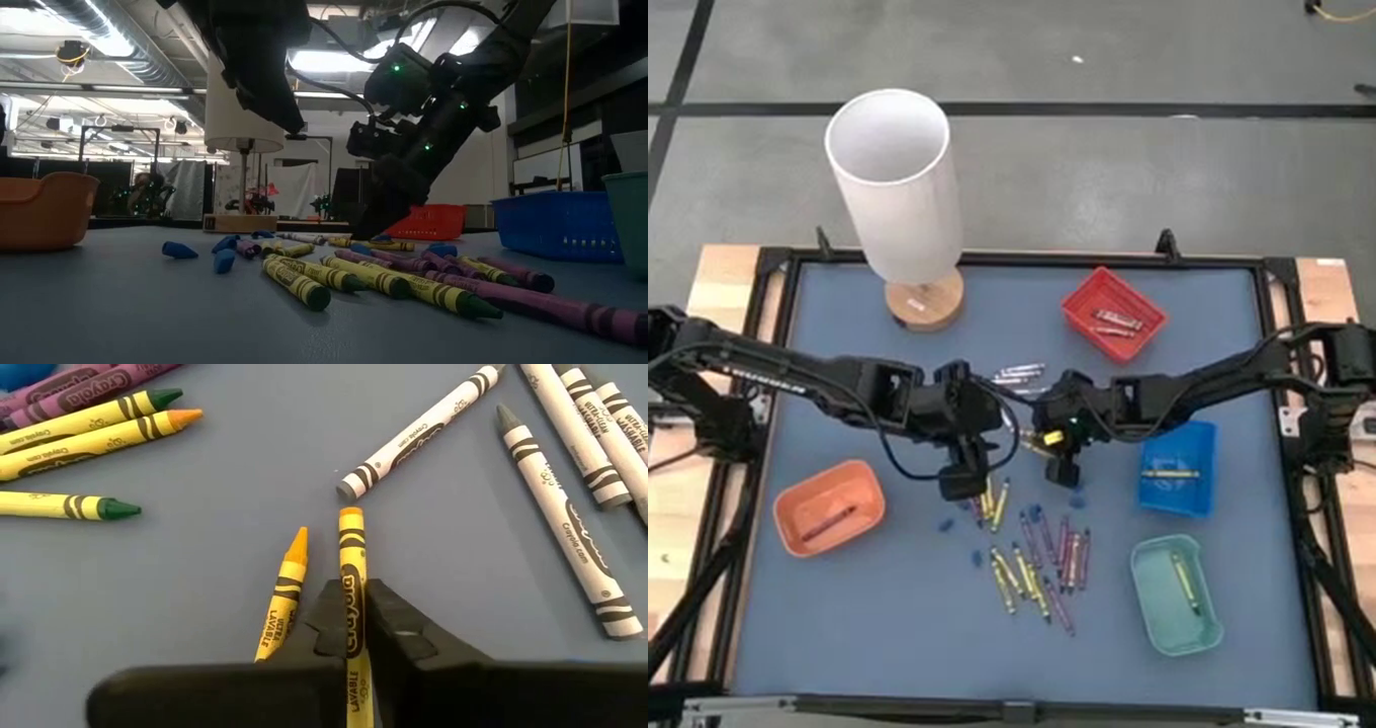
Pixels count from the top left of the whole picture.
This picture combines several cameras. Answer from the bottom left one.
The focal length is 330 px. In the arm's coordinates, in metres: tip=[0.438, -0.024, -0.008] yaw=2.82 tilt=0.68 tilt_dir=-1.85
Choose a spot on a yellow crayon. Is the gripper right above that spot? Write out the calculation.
Yellow crayon: pixel (351, 546)
Spot straight below the gripper: (357, 600)
Gap right in the picture: about -0.002 m
Gap up in the picture: about 0.015 m
Picture right, in the arm's axes = (cos(yaw), sin(yaw)) = (cos(2.82), sin(2.82)) = (-0.949, 0.316)
Picture up, in the arm's axes = (-sin(yaw), cos(yaw)) = (-0.316, -0.949)
Move = gap right * picture right + gap up * picture up = -0.002 * (-0.949, 0.316) + 0.015 * (-0.316, -0.949) = (-0.003, -0.015) m
Goal = tip + move = (0.438, -0.024) + (-0.003, -0.015) = (0.435, -0.039) m
Distance to move = sqrt((-0.003)^2 + (-0.015)^2) = 0.015 m
Lined up (within 0.02 m)? 0.015 < 0.02, so yes
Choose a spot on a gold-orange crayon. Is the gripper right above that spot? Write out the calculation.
Gold-orange crayon: pixel (283, 592)
Spot straight below the gripper: (357, 600)
Gap right in the picture: about -0.022 m
Gap up in the picture: about 0.001 m
Picture right, in the arm's axes = (cos(yaw), sin(yaw)) = (cos(2.82), sin(2.82)) = (-0.949, 0.316)
Picture up, in the arm's axes = (-sin(yaw), cos(yaw)) = (-0.316, -0.949)
Move = gap right * picture right + gap up * picture up = -0.022 * (-0.949, 0.316) + 0.001 * (-0.316, -0.949) = (0.021, -0.008) m
Goal = tip + move = (0.438, -0.024) + (0.021, -0.008) = (0.459, -0.032) m
Distance to move = sqrt(0.021^2 + (-0.008)^2) = 0.022 m
Lined up (within 0.02 m)? 0.022 >= 0.02, so no
